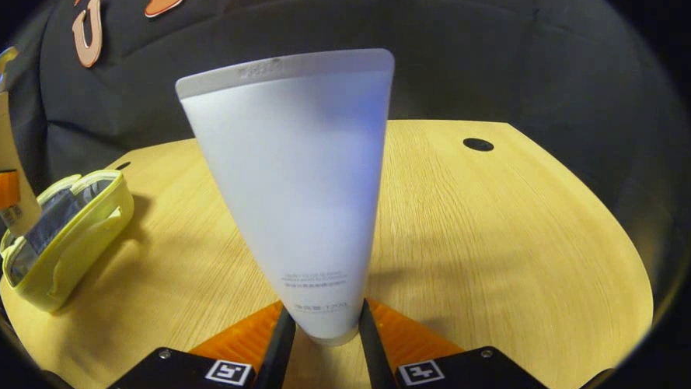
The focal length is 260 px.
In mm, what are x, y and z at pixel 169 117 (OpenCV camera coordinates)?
(-442, -228, 491)

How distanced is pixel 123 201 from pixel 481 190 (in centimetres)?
45.5

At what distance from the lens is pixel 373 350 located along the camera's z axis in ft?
0.295

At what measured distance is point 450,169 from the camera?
31.9cm

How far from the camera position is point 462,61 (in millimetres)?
369

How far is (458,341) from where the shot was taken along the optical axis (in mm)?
128

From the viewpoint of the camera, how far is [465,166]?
0.324 m

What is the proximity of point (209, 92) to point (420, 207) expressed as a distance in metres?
0.242

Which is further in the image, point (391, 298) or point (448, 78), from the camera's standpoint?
point (448, 78)

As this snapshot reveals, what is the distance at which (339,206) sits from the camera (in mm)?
70

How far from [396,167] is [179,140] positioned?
57.5cm

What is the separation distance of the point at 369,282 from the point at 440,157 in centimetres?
24.8

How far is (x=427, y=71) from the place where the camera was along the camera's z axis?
0.399 metres

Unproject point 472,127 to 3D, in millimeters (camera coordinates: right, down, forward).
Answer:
(260, -153, 444)

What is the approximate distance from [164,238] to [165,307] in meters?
0.114

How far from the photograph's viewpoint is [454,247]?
0.206 meters

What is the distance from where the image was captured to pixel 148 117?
18.97 inches

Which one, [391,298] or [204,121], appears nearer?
[204,121]

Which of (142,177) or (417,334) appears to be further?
(142,177)

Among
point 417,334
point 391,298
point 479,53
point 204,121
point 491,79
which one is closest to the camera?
point 204,121

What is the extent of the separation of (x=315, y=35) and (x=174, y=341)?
51.6 cm

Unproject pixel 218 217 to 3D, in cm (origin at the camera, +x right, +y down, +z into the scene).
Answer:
(-14.8, 3.1, 26.5)

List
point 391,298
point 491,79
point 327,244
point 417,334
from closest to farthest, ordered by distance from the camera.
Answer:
point 327,244
point 417,334
point 391,298
point 491,79
